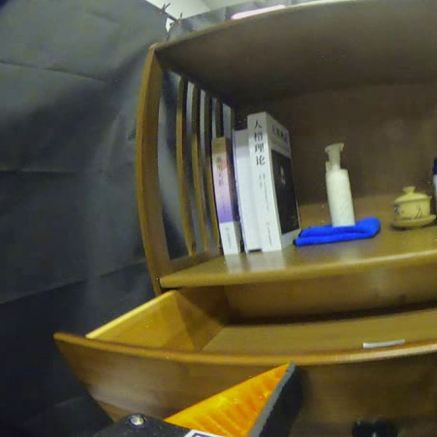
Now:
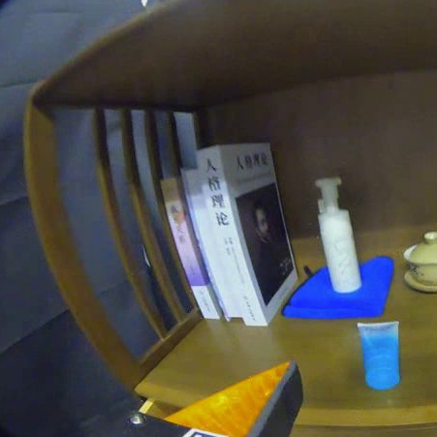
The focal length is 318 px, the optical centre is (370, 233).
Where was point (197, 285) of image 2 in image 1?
[225, 222]
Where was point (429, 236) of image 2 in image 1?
[406, 189]
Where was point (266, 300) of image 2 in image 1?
[283, 231]
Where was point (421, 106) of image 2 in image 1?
[397, 107]
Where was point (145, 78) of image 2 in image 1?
[222, 64]
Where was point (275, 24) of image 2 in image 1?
[314, 38]
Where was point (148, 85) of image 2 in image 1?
[220, 70]
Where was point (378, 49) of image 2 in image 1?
[369, 63]
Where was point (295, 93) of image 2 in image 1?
[308, 98]
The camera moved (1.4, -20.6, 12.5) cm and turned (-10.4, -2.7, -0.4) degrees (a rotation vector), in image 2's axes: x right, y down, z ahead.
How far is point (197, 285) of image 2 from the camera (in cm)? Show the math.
Match in image 1: (225, 222)
Lens distortion: too large to triangulate
Estimated depth ≈ 39.2 cm
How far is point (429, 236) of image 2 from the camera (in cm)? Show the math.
Match in image 1: (406, 189)
Lens distortion: too large to triangulate
Estimated depth ≈ 43.5 cm
